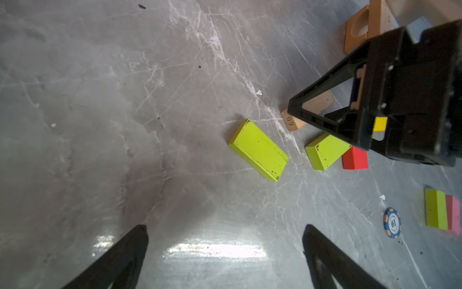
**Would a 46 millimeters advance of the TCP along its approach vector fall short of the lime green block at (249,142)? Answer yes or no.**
Yes.

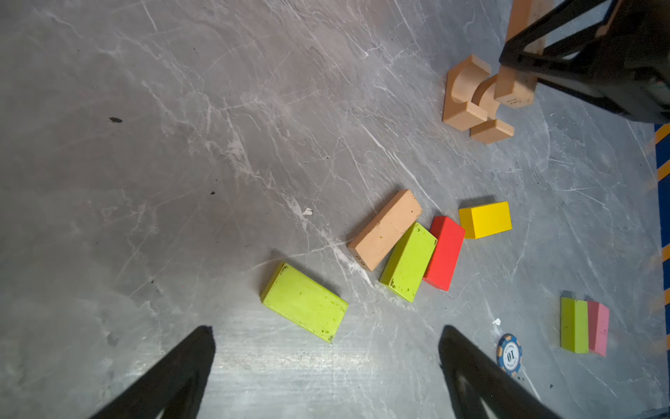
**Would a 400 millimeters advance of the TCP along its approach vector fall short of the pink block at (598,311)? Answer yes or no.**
No.

